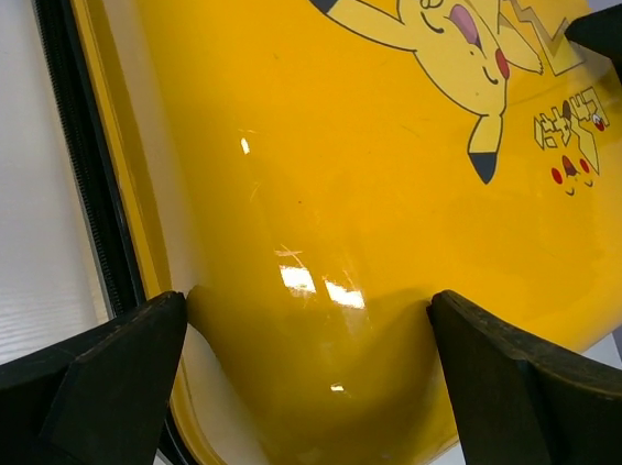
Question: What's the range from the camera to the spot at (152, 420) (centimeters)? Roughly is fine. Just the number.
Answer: 12

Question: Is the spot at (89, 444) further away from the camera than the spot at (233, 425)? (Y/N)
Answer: N

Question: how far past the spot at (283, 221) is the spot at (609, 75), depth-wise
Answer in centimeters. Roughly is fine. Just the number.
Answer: 17

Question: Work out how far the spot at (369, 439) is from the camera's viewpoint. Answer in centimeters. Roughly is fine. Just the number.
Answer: 12

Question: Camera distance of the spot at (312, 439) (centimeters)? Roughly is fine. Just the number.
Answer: 12

